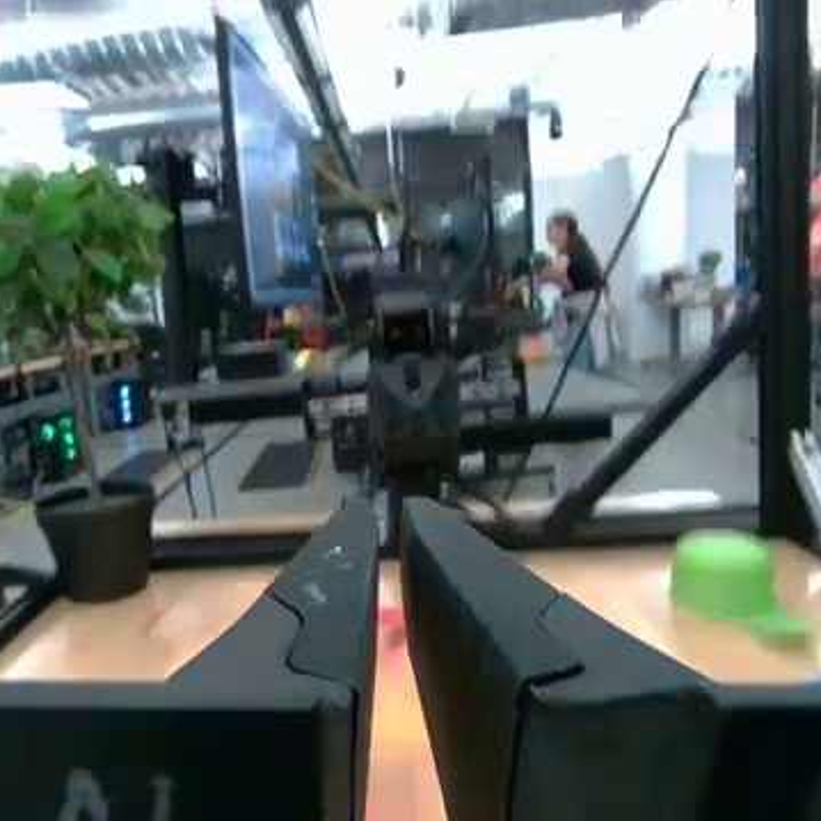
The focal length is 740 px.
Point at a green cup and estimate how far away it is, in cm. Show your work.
Location: (726, 572)
Edges: (732, 619), (759, 539)
Apparent size = √((759 − 732)² + (619 − 539)²) = 84 px
True size ≈ 6.8 cm
Depth = focal length × true size ÷ apparent size = 740 × 6.8 ÷ 84 = 59.9 cm
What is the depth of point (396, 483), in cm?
76.6
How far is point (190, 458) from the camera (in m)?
1.310
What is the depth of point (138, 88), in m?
4.621
